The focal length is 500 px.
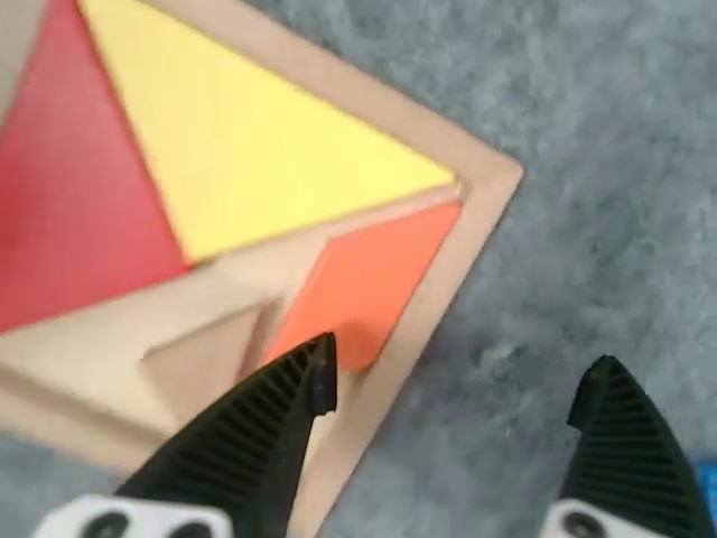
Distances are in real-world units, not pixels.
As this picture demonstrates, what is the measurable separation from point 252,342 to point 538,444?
0.298ft

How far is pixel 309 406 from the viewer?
0.369ft

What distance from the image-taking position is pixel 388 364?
0.136 metres

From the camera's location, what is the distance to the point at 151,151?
11.6 cm

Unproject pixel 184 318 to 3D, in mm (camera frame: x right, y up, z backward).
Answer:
(-49, -13, -133)

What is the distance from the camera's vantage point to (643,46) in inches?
5.14

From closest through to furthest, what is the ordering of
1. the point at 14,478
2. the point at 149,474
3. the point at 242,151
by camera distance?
1. the point at 149,474
2. the point at 242,151
3. the point at 14,478

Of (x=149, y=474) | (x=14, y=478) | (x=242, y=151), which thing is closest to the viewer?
(x=149, y=474)

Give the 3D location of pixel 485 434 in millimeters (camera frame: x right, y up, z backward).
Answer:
(35, -49, -152)

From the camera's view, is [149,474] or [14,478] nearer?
[149,474]

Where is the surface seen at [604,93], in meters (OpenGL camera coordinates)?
(0.061, 0.046, -0.132)

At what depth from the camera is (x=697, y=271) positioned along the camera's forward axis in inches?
5.73

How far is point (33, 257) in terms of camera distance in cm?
12.0

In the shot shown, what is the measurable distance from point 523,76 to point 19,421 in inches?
6.19

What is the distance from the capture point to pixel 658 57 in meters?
0.131

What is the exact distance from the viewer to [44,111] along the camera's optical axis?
112 mm

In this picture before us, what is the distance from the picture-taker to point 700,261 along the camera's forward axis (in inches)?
5.71

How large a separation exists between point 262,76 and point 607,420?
10.2 centimetres

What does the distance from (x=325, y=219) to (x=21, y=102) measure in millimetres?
71

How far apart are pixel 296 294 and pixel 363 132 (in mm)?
45

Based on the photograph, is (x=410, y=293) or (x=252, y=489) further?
(x=410, y=293)

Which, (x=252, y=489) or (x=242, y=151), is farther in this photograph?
(x=242, y=151)

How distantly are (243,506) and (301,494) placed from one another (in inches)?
2.76
